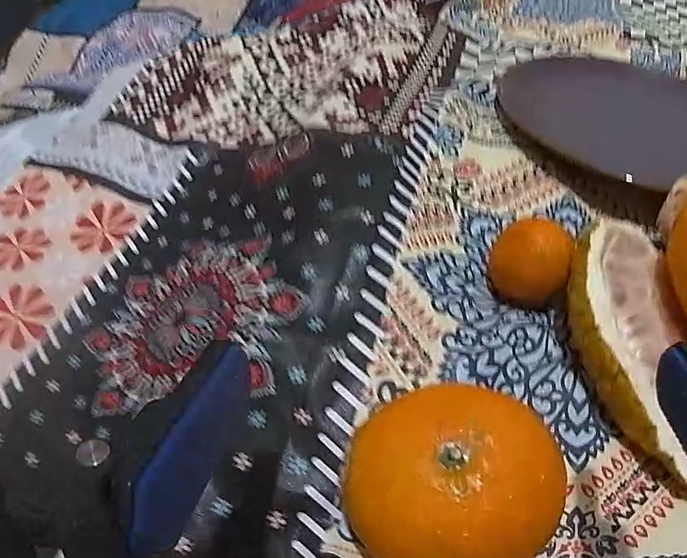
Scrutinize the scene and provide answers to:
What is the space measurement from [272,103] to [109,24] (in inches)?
25.46

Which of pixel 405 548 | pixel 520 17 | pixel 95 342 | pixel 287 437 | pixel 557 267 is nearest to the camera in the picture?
pixel 405 548

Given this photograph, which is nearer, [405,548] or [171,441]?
[171,441]

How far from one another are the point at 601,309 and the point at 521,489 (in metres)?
0.076

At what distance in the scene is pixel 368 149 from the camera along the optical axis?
248 millimetres

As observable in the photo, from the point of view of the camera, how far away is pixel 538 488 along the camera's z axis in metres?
0.120

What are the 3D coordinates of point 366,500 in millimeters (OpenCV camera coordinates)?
(4, 59, 127)

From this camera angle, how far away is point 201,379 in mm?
100

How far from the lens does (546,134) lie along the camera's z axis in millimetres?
266

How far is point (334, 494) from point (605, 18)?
476 mm

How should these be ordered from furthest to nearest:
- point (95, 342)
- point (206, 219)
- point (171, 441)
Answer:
point (206, 219), point (95, 342), point (171, 441)

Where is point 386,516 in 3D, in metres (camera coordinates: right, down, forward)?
(0.008, 0.061, 0.122)

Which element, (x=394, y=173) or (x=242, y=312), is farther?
(x=394, y=173)

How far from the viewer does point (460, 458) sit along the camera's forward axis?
0.404 ft

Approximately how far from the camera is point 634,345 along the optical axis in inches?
6.06

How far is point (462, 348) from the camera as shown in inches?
7.32

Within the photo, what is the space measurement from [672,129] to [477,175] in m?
0.156

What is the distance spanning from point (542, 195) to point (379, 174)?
0.283ft

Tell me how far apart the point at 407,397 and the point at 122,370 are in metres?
0.129

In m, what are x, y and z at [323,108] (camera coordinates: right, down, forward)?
(-0.013, -0.094, 0.276)

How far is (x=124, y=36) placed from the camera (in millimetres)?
749

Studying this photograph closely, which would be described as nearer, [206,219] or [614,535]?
[614,535]

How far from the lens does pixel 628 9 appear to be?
1.435ft
